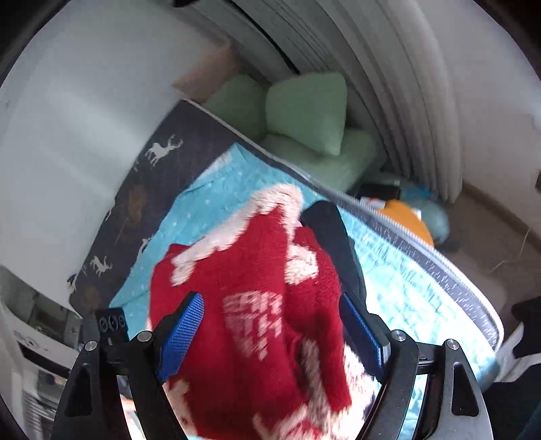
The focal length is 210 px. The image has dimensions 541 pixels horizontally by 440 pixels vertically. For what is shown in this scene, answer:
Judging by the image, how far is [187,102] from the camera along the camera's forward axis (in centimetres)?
97.9

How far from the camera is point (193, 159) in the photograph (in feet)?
3.153

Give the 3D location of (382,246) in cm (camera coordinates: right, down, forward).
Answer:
(20.9, 1.8, 35.7)

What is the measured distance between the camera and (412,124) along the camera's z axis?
55.4 centimetres

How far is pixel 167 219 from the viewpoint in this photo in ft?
3.042

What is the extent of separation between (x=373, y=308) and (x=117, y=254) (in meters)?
1.414

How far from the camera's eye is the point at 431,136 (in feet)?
1.710

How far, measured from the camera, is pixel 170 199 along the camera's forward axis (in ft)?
3.225

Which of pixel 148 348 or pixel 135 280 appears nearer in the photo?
pixel 148 348

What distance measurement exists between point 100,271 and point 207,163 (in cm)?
112.8

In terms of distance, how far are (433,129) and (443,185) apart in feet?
0.944

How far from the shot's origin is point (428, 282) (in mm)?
269

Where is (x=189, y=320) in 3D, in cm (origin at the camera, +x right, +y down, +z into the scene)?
(-4.5, 4.5, 10.0)

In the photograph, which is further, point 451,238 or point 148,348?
point 451,238

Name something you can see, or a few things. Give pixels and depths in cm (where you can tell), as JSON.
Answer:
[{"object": "red knitted sweater", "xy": [257, 305]}, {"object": "dark grey sheet", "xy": [159, 175], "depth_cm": 100.7}]

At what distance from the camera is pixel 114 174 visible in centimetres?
100.9

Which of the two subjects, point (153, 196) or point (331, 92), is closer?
point (331, 92)

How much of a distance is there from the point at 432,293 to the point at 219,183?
0.868 meters
